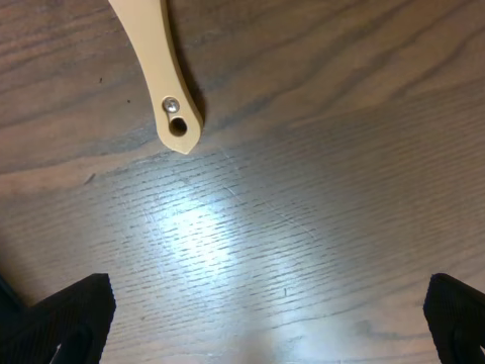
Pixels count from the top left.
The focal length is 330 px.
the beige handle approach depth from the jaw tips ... 0.109m
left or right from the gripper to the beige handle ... left
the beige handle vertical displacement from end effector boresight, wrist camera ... up: 0.079m
